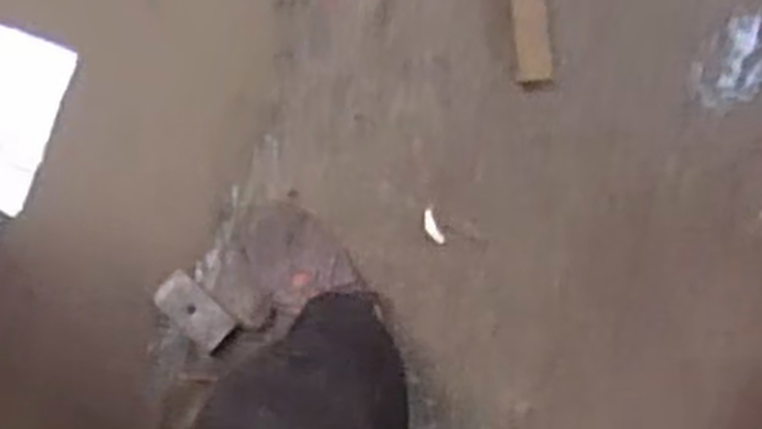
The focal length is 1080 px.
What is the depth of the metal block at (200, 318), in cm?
127.2
